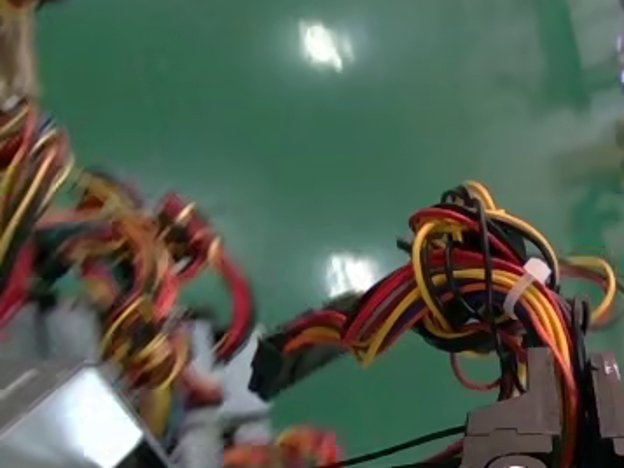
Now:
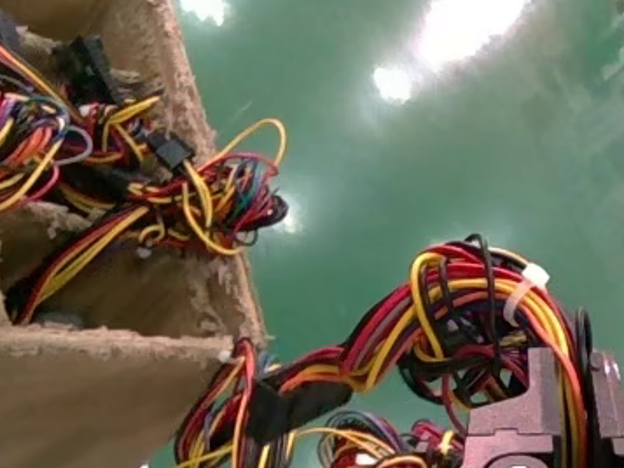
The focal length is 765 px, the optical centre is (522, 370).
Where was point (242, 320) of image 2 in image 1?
[18, 71]
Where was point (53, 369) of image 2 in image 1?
out of view
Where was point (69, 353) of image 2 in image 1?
out of view
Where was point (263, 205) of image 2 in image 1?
out of view
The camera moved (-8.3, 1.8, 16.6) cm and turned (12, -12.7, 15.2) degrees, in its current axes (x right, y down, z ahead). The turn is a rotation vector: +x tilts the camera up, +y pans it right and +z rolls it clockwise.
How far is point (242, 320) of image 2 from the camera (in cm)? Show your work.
Match in image 1: (18, 71)
Lens distortion: too large to triangulate
Estimated depth ≈ 36.1 cm
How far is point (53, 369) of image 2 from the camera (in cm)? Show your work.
Match in image 1: out of view, so can't triangulate
Estimated depth ≈ 29.5 cm
